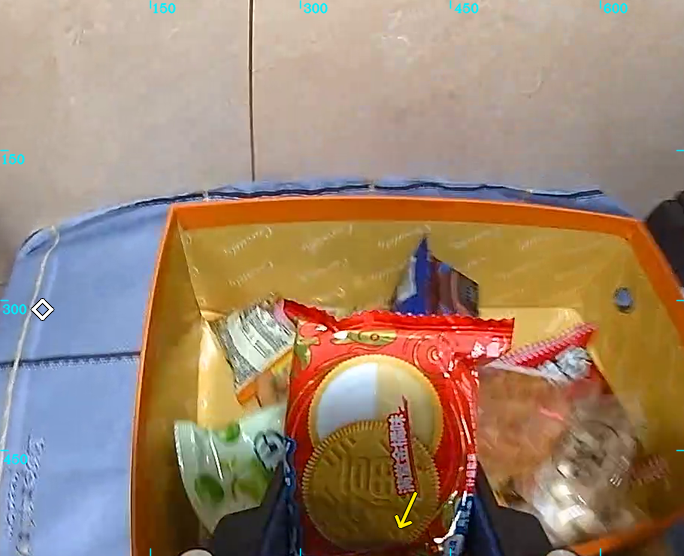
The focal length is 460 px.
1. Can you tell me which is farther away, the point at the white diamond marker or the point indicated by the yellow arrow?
The point at the white diamond marker.
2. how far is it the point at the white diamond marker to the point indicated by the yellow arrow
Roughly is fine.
378 millimeters.
